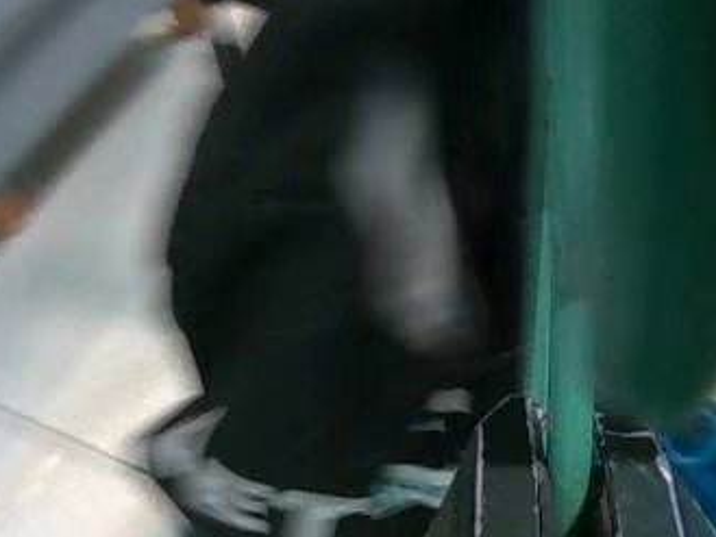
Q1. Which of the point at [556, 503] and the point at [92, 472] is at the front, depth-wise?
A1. That would be the point at [556, 503].

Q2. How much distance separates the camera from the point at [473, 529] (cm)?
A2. Estimated at 7.3 centimetres.

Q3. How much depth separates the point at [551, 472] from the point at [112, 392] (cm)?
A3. 92.2 centimetres more distance.

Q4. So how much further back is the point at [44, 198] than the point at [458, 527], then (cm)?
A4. Around 104.0 centimetres, I think.

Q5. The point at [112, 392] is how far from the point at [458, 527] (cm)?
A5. Looks like 97.5 centimetres.

